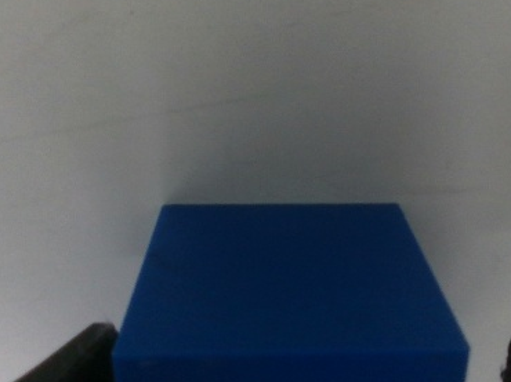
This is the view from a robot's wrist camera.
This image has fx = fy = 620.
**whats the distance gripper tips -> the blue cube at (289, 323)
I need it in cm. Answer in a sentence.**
The separation between the fingertips and the blue cube at (289, 323) measures 2.1 centimetres.

